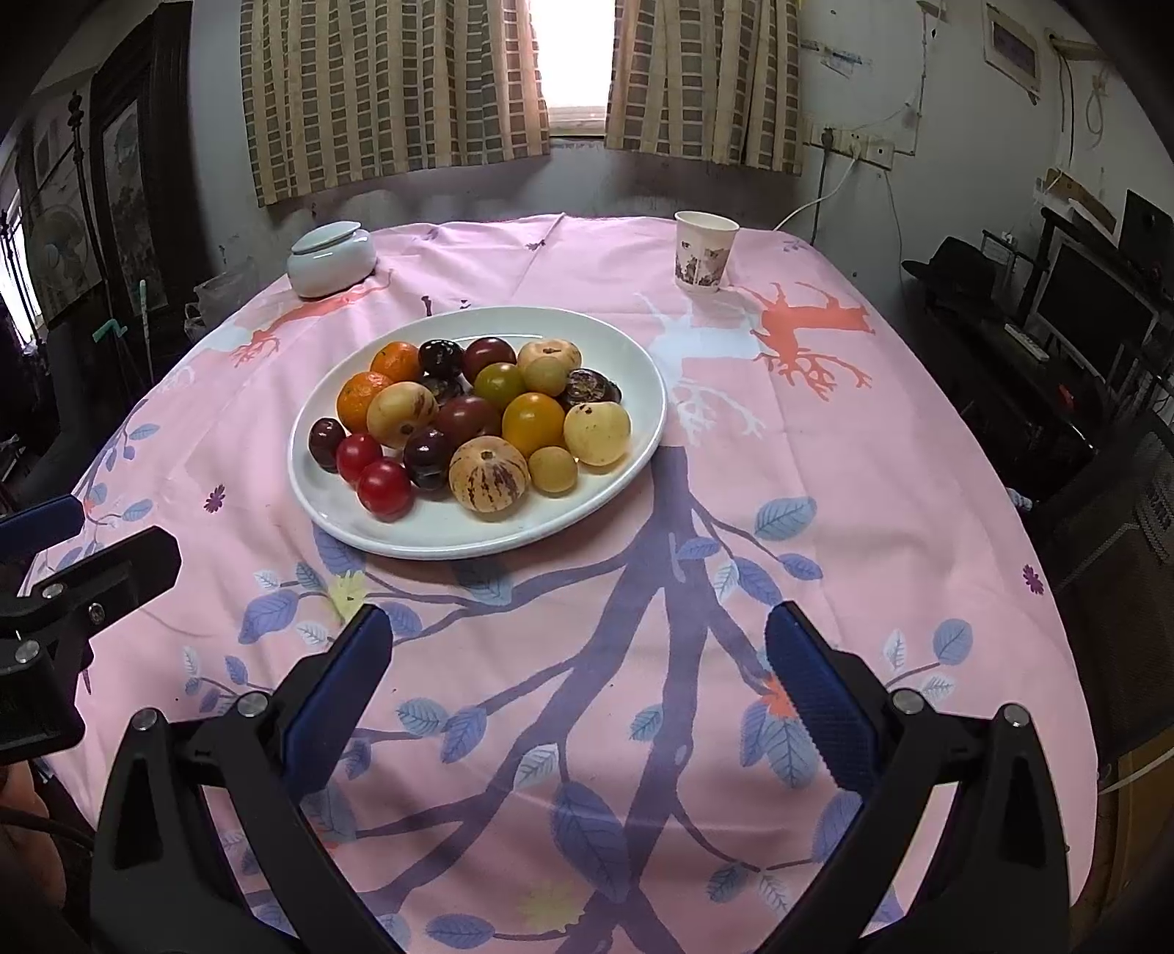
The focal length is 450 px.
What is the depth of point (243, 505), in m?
0.26
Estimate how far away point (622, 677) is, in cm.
18.9
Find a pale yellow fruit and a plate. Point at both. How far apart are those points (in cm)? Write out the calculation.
Pale yellow fruit: pixel (596, 432), depth: about 24.9 cm
Plate: pixel (438, 528), depth: about 24.3 cm
Offset across the image: about 10.3 cm
Depth offset = 24.9 - 24.3 = 0.6 cm
Total distance = sqrt(offset across the image^2 + depth offset^2) = sqrt(10.3^2 + 0.6^2) = 10.3 cm
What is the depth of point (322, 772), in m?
0.06
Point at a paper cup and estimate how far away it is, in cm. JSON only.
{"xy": [703, 236], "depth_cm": 41.5}
